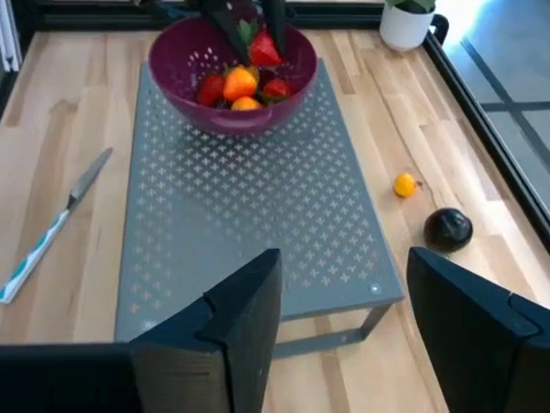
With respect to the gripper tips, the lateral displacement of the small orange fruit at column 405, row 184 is 11.0 cm right.
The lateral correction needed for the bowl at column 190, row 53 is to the left.
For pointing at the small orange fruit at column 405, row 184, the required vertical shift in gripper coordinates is down.
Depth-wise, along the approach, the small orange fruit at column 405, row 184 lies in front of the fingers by 40.0 cm.
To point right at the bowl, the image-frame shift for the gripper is up.
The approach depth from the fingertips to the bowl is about 30.5 cm.
